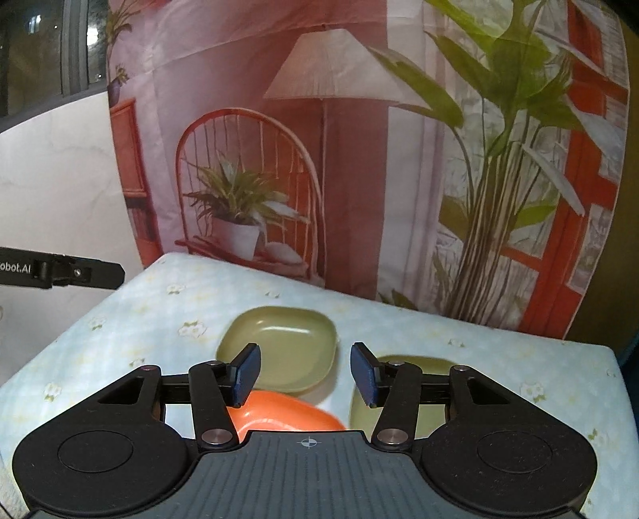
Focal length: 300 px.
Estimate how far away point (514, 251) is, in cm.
38.8
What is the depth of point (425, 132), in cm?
38.0
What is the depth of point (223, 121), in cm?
53.2
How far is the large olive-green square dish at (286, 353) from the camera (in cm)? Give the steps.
Actual span: about 15.1 cm
Edge pixels: (221, 340), (335, 357)
Apparent span = sqrt((335 - 221)^2 + (357 - 340)^2) = 115 px
Distance = focal length * actual span / apparent span = 300 * 15.1 / 115 = 39.4 cm
